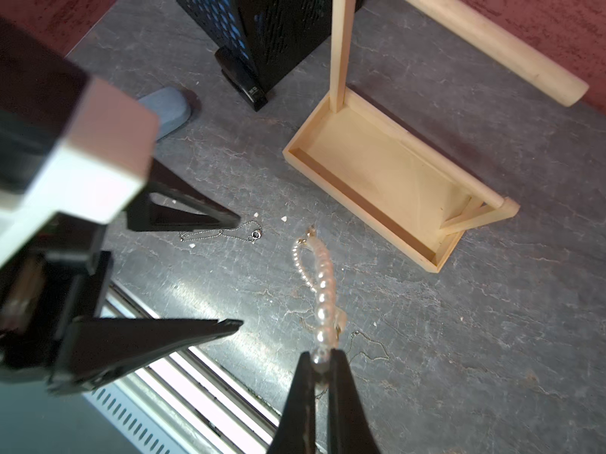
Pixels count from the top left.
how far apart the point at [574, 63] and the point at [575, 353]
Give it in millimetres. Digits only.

448

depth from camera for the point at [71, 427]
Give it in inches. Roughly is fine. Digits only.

17

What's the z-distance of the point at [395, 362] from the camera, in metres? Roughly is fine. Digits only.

0.39

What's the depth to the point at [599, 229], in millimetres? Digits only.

392

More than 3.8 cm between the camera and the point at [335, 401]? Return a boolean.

true

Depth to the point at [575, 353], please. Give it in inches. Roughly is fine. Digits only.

15

